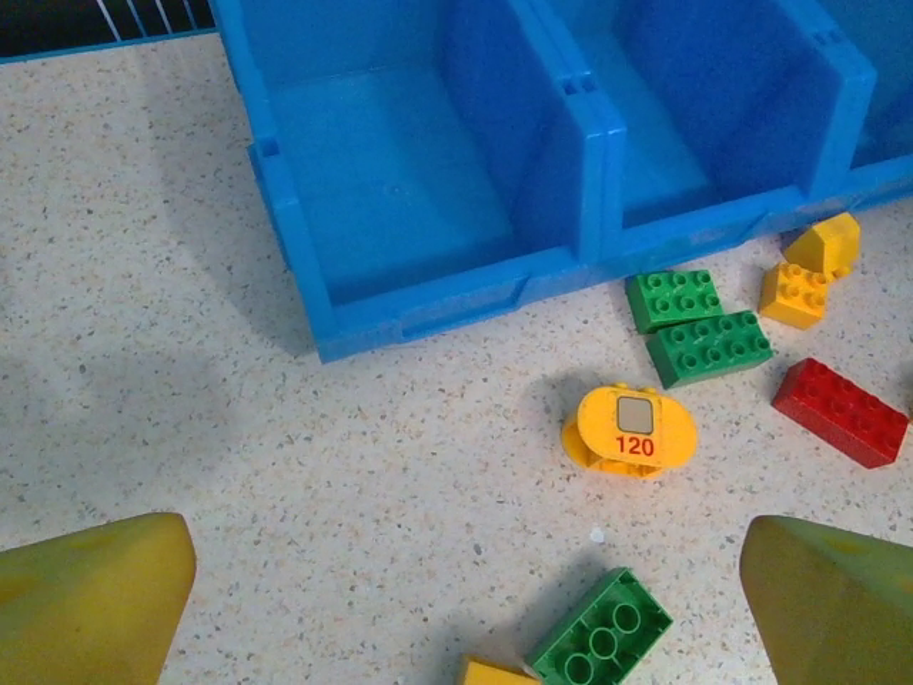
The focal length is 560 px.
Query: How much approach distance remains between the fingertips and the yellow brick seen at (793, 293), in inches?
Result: 10.0 inches
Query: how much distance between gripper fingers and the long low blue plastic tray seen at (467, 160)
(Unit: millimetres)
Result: 327 millimetres
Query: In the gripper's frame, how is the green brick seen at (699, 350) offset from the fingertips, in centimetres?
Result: right 13.6 centimetres / down 7.7 centimetres / forward 21.8 centimetres
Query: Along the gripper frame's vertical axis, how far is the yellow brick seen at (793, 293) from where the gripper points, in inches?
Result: down 2.2 inches
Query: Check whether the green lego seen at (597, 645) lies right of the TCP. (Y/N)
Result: Y
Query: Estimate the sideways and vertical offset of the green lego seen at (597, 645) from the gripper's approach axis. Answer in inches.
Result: right 2.5 inches / down 6.7 inches
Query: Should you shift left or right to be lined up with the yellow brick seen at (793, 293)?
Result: right
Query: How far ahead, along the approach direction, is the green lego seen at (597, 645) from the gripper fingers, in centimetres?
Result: 9.8 centimetres
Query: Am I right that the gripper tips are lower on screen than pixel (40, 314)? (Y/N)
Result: Y
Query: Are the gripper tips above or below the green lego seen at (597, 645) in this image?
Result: above
